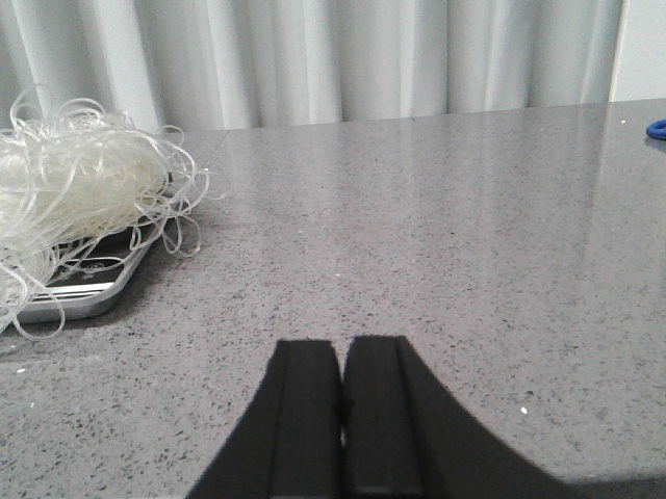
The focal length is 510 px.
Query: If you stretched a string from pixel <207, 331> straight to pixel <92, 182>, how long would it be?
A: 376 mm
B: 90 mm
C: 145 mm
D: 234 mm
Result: C
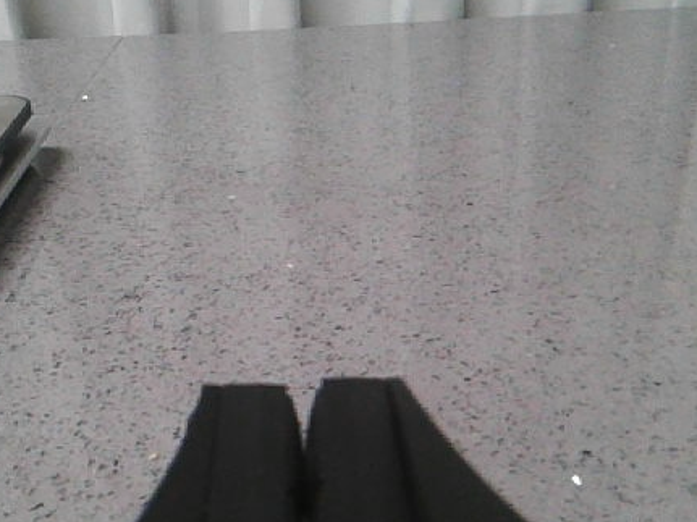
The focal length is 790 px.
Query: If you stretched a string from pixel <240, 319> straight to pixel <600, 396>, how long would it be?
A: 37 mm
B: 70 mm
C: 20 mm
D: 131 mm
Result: D
